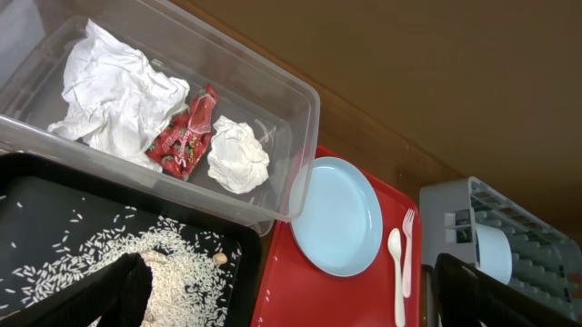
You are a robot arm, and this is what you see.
1. How far is the spot at pixel (394, 294) from where the picture was taken?
(a) 236 millimetres (b) 114 millimetres (c) 1008 millimetres (d) 488 millimetres
d
2. Find the distance between the spot at pixel (429, 140) and the camera.
(a) 171 millimetres (b) 332 millimetres (c) 646 millimetres
c
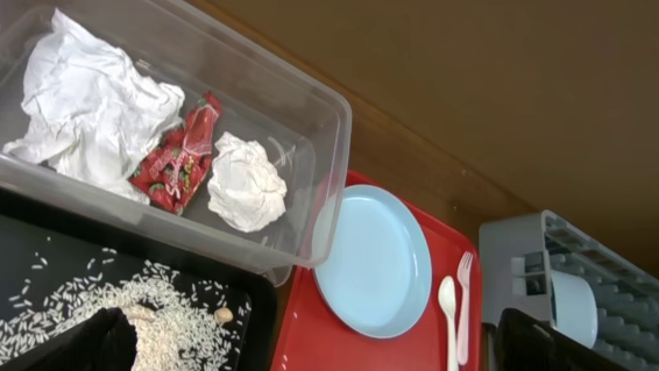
3. How far is the spot at pixel (427, 49) from where the picture was taken?
(a) 485 millimetres (b) 286 millimetres (c) 822 millimetres
a
4. Find the distance between the spot at pixel (267, 78) and the camera.
(a) 274 millimetres (b) 385 millimetres
b
